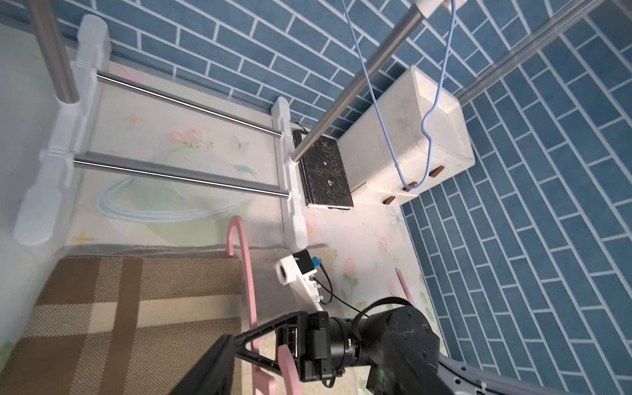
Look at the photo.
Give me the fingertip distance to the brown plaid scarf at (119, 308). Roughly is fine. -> My estimate: 314 millimetres.
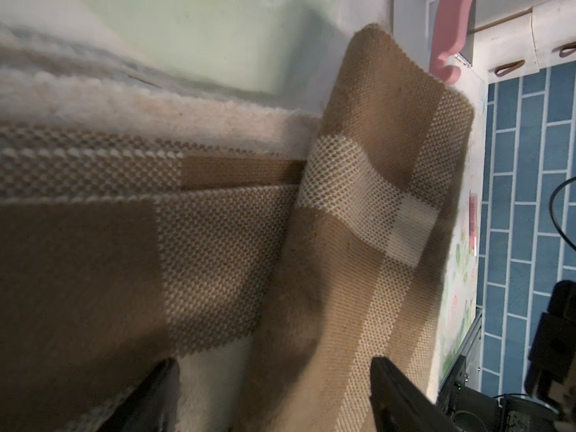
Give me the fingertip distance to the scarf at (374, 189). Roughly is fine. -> My estimate: 79 millimetres.
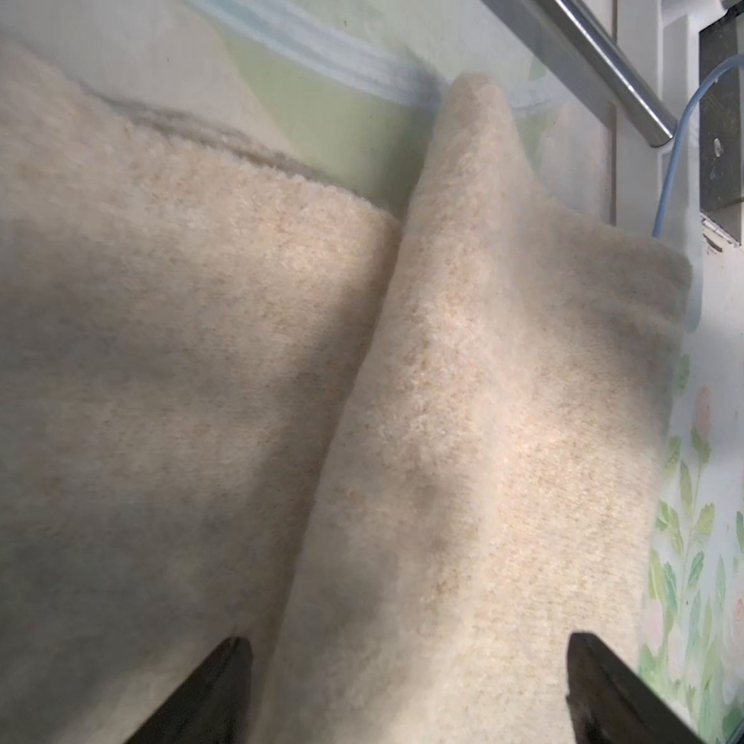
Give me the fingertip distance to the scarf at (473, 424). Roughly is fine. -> My estimate: 58 millimetres.
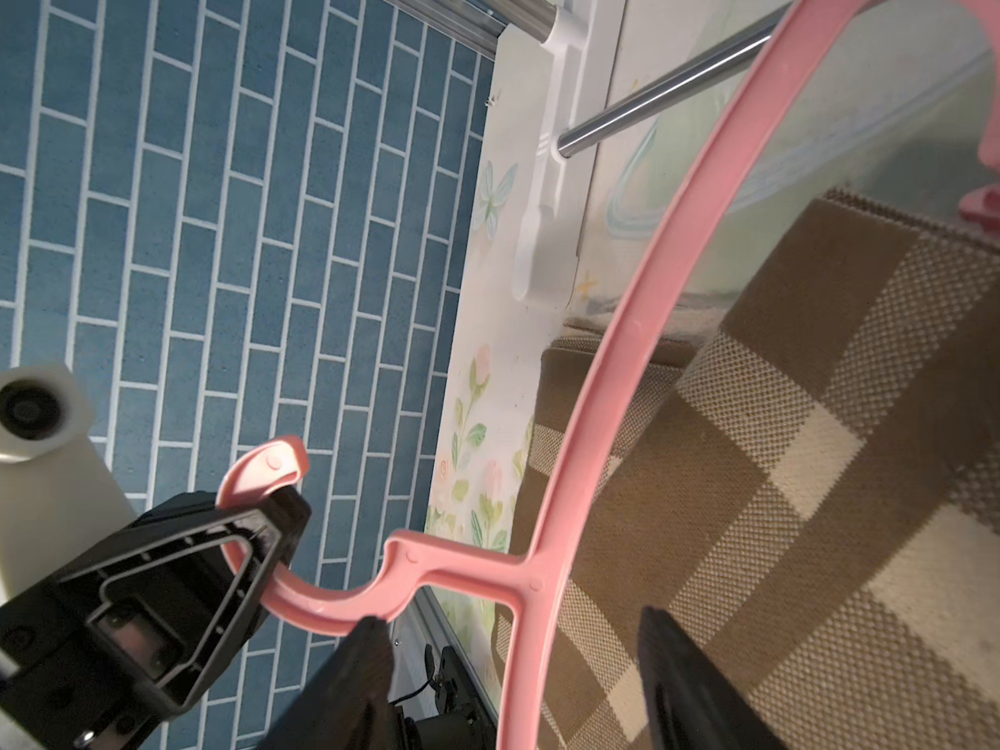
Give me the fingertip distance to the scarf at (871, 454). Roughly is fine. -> My estimate: 126 millimetres.
